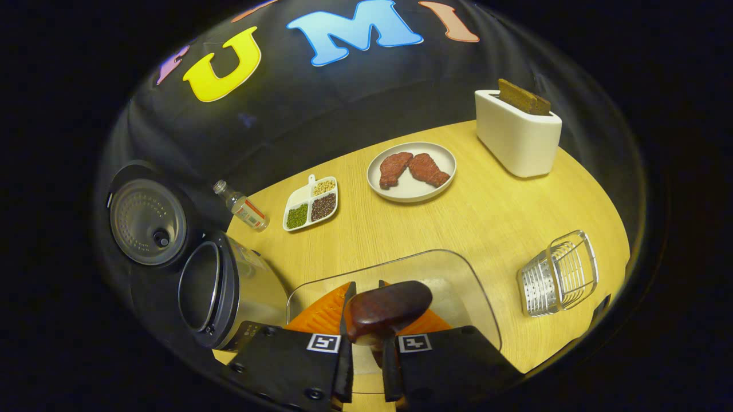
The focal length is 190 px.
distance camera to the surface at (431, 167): 36.9 cm.
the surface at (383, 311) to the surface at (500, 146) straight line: 42.3 cm.
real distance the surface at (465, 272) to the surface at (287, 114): 62.8 cm.
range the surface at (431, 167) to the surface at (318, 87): 41.3 cm.
